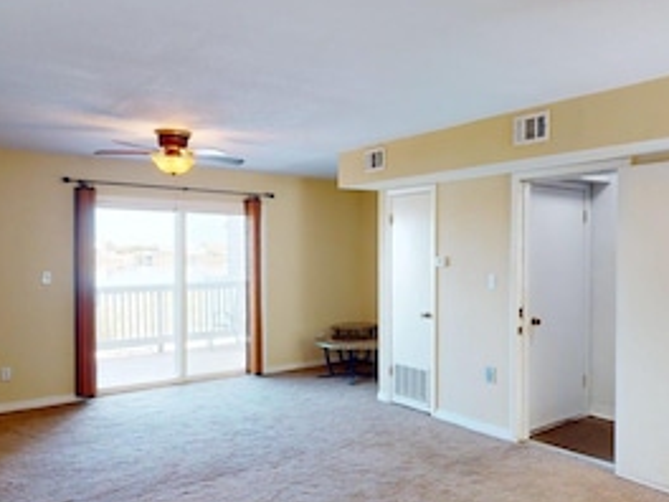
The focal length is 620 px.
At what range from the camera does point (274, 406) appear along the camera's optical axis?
19.9ft

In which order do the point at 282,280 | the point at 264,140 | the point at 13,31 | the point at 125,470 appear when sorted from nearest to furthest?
the point at 13,31, the point at 125,470, the point at 264,140, the point at 282,280

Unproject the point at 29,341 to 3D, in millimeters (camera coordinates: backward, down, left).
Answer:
(-6733, 864, 2748)

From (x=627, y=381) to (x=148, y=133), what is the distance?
4157 millimetres

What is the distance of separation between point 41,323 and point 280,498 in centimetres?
390

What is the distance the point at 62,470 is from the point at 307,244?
4030mm

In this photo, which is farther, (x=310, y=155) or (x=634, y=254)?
(x=310, y=155)

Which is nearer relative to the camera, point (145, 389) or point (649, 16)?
point (649, 16)

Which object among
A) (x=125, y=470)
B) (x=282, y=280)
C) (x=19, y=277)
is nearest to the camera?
(x=125, y=470)

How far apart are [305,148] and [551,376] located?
9.93 ft

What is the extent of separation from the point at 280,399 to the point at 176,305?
1.81 meters

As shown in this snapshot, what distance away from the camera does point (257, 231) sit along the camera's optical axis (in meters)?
7.70

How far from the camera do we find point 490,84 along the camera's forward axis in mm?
3654

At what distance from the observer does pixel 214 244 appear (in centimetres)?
796

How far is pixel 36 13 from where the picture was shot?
297cm

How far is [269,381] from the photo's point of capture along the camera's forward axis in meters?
7.25

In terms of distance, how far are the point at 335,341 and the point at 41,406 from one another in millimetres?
2912

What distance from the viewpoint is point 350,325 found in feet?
26.7

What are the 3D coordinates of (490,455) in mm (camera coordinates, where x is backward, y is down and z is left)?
(-4288, 1457, -1131)

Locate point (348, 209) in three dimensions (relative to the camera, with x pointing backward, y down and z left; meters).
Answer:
(-8.39, -0.54, -0.28)

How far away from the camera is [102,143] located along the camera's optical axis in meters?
6.01

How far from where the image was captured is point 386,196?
20.0 ft
